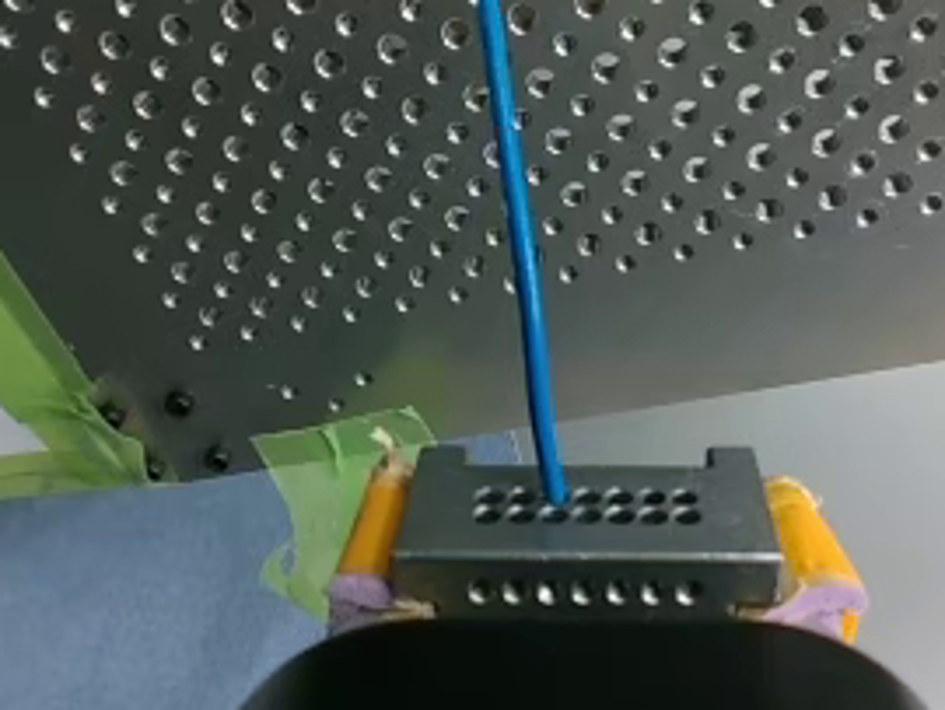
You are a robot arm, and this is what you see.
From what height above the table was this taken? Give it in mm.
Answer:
The camera is at 411 millimeters.
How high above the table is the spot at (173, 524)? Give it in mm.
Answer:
It's 92 millimeters up.
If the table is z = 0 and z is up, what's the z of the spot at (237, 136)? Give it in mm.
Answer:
Its height is 138 millimeters.
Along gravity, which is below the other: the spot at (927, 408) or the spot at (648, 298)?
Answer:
It's the spot at (927, 408).
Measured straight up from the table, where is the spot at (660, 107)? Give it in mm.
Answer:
It's 126 millimeters up.
